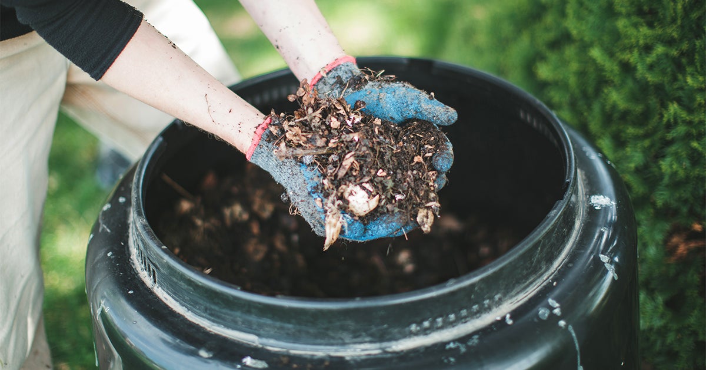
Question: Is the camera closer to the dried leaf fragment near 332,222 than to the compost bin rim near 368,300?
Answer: nope

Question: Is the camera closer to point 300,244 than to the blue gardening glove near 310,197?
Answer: nope

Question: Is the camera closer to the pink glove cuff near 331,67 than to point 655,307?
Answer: yep

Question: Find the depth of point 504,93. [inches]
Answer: Close to 41.3 inches.

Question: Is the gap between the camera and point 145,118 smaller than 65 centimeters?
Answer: nope

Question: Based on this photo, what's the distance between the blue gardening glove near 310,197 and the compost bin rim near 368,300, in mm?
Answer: My estimate is 184 millimeters.

